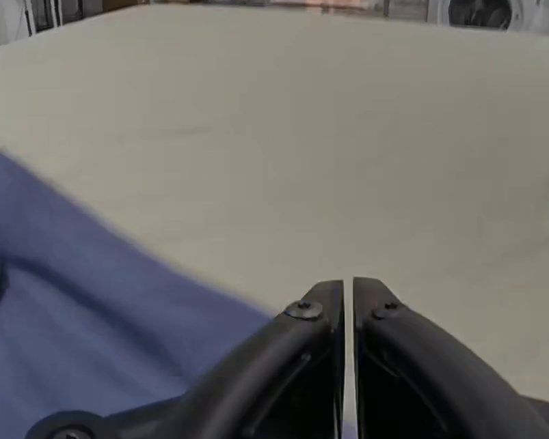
**Question:** What's the camera's distance to point (478,46)?
**Answer:** 64.6 centimetres

**Question:** Which one is closer up, point (379,27) or point (433,1)?
**Answer:** Point (379,27)

**Question:** Is the gap between the camera and point (132,74) smaller than 30 centimetres? (Y/N)
**Answer:** N

**Question:** Which is closer: point (105,202), point (284,285)?
**Answer:** Point (284,285)

**Question:** Give me the direct distance from point (284,285) to point (433,1).
**Answer:** 201.3 centimetres

